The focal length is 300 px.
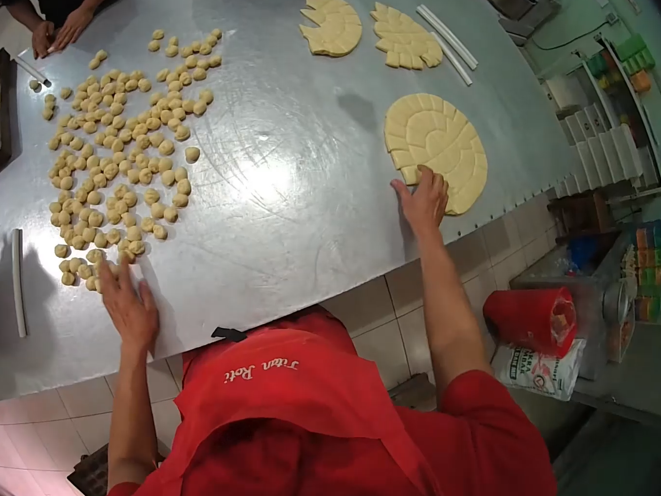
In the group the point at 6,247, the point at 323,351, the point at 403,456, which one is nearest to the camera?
the point at 403,456

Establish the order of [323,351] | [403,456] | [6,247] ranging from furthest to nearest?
[6,247]
[323,351]
[403,456]

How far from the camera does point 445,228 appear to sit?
694 millimetres

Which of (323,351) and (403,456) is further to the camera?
(323,351)

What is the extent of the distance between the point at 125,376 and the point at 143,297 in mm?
160

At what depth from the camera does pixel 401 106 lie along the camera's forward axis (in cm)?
69.5

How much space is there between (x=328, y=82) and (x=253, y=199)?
0.354 metres

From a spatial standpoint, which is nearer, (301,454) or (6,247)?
(301,454)

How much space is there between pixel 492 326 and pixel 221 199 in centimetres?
180.3

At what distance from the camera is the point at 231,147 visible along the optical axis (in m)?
0.587

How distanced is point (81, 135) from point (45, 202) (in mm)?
186

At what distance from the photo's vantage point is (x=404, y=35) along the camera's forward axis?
0.716 m

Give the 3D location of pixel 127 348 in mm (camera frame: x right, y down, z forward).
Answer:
(-354, 184, 424)

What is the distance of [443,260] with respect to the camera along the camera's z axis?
518 millimetres

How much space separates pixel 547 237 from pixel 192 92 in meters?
2.298

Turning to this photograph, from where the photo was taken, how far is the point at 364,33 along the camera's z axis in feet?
2.284

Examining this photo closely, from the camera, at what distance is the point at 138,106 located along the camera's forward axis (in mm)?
528

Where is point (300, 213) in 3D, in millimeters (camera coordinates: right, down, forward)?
(-62, -70, 611)

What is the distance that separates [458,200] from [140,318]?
2.472 ft

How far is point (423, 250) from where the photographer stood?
57.6cm

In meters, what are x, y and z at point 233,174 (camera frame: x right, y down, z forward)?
(-0.194, -0.154, 0.582)

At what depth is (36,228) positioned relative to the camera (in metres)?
0.438
